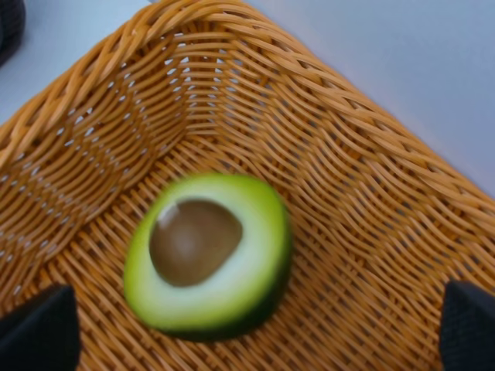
[request] Give the horizontal offset in the image from the fingertips to the basket at pixel (x=198, y=88). (Unit: cm)
[reply] left 2.6 cm
[request] Would the basket at pixel (x=198, y=88) remain out ahead of the end effector after it moves 20 cm forward?
[reply] no
